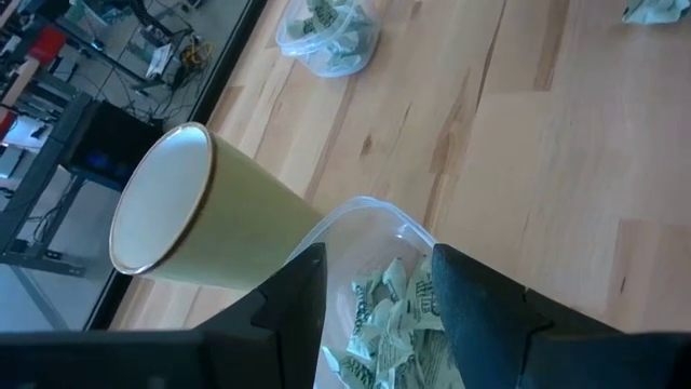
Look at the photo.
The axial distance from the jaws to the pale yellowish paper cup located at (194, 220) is 6.3 cm.
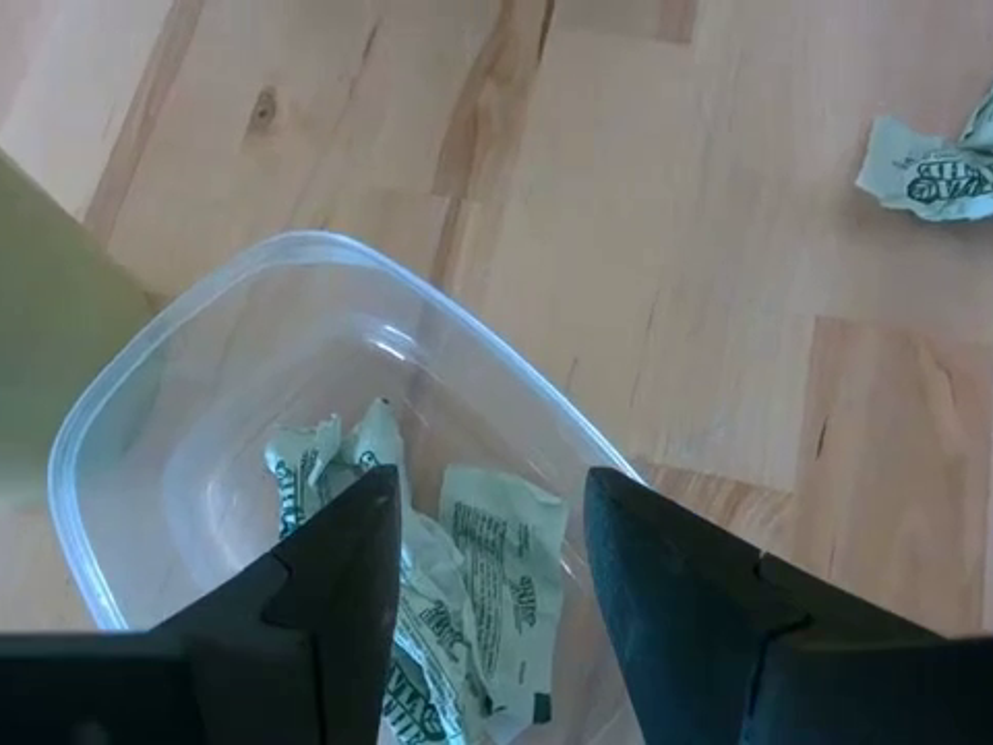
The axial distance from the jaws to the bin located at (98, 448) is 4.5 cm.
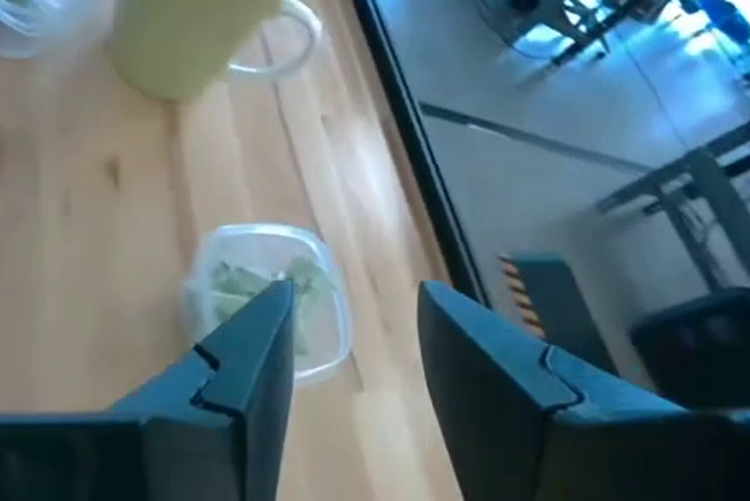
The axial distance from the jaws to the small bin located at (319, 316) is 15.1 cm.
